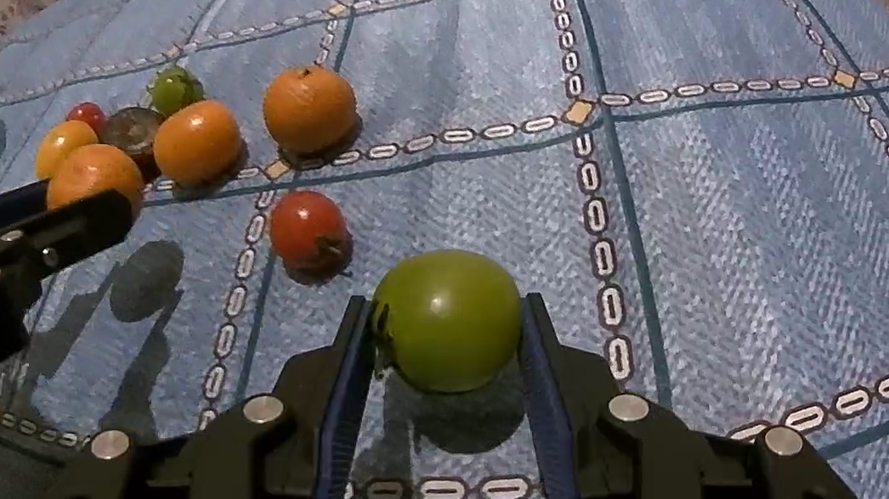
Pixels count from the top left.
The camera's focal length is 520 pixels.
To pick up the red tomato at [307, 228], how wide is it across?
approx. 2.6 cm
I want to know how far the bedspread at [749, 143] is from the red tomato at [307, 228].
approx. 15.6 cm
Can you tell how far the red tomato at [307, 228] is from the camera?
approx. 16.5 cm
